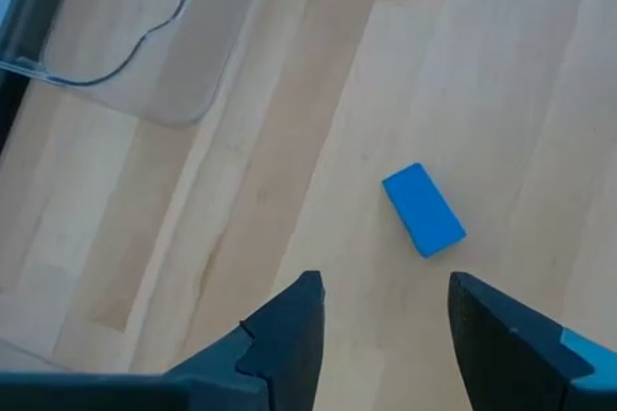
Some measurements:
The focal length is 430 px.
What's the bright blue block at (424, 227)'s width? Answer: 3.4 cm
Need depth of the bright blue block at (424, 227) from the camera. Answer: About 29.2 cm.
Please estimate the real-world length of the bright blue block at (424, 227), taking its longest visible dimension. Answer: Probably 6.5 cm.
